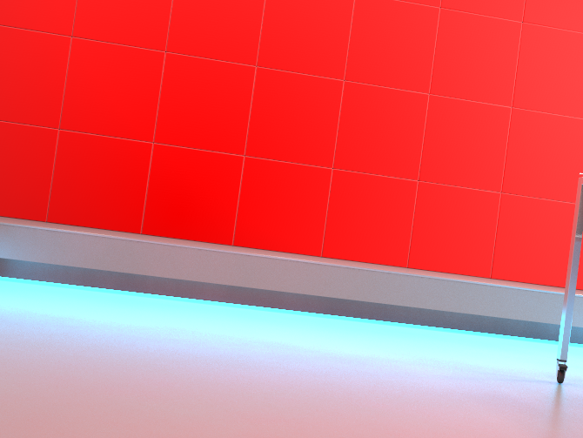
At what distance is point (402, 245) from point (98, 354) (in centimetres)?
266

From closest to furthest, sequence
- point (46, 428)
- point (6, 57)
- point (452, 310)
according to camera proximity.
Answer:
point (46, 428), point (452, 310), point (6, 57)

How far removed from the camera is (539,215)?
450 cm

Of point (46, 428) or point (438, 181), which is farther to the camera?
point (438, 181)

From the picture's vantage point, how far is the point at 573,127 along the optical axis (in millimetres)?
4525

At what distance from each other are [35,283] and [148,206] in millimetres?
922

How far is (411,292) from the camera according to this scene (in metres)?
3.56

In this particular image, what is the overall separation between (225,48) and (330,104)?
656mm

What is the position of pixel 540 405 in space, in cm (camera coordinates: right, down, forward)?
(67, 50, 209)

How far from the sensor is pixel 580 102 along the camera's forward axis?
453 centimetres

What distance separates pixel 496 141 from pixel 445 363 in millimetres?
2166

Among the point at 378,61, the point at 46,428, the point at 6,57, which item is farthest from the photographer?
the point at 378,61

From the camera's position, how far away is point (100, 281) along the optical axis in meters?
3.56

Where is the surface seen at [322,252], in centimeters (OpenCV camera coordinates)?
(17, 19, 431)

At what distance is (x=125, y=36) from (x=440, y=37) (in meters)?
1.77

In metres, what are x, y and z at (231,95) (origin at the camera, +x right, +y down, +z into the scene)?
(-0.33, -0.68, 4.23)

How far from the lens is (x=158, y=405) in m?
1.54

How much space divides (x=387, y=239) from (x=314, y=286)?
0.99 m

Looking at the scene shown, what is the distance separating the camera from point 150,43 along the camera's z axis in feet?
13.7

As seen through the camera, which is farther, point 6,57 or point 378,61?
point 378,61

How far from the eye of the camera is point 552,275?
178 inches

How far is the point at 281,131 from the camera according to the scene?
4.28 metres
